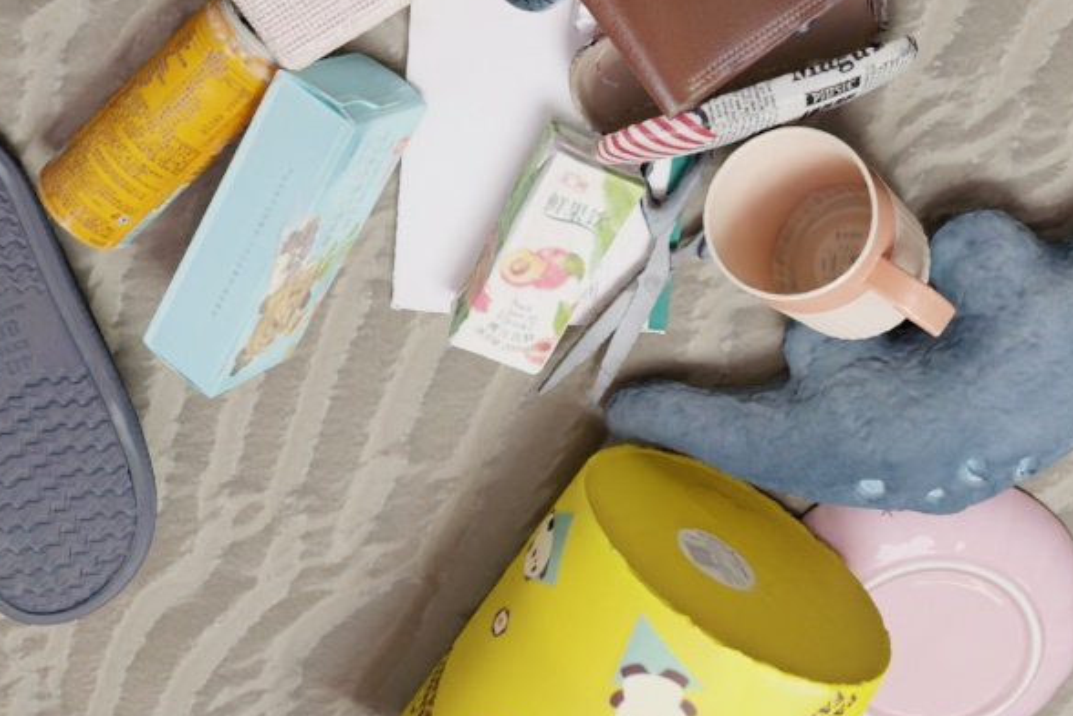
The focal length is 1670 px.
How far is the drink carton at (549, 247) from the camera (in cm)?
84.8
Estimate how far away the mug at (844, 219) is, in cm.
80.1
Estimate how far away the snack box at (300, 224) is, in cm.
83.6
